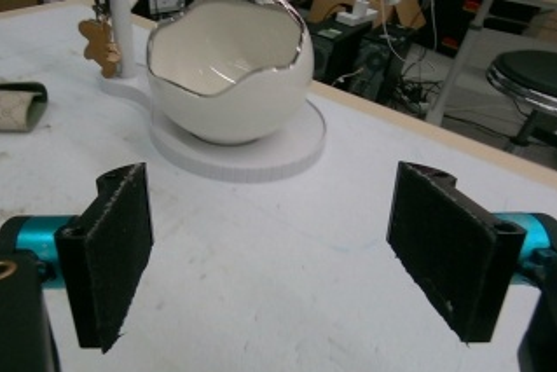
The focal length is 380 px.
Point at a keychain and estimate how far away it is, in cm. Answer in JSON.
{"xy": [103, 49], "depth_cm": 37.8}
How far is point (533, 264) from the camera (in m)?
0.08
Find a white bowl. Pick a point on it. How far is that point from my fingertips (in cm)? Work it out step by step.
Where the fingertips would meet: at (270, 231), depth ≈ 11.2 cm
White bowl: at (231, 51), depth ≈ 35.3 cm
Forward = object depth − fingertip depth = 35.3 − 11.2 = 24.1 cm
Right of the fingertips ≈ -1.7 cm
Down from the fingertips ≈ -15.3 cm
Total distance = √(forward² + right² + down²) = √(24.1² + (-1.7)² + (-15.3)²) = 28.6 cm
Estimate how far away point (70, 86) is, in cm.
40.7
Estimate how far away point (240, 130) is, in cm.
29.1
